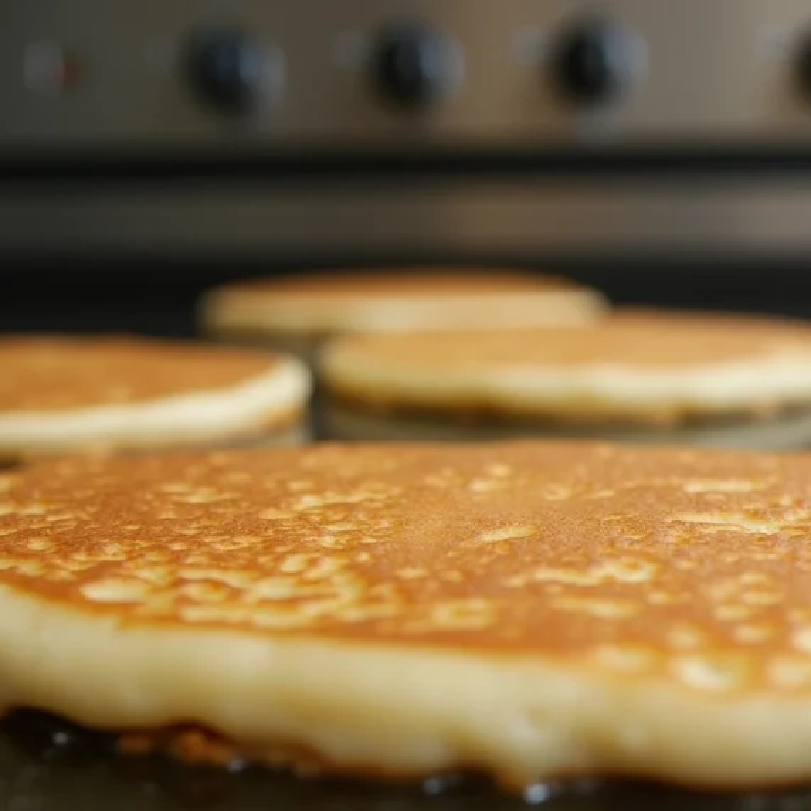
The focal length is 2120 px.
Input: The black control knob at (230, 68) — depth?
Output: 95.9 centimetres
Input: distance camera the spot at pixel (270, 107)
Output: 98.1 centimetres
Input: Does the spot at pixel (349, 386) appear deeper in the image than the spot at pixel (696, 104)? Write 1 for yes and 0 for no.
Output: 0
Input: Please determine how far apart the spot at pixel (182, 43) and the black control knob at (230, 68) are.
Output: 3.6 centimetres
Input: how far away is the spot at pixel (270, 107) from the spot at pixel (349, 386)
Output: 30.4 centimetres
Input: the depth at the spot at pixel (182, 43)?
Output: 97.9 centimetres
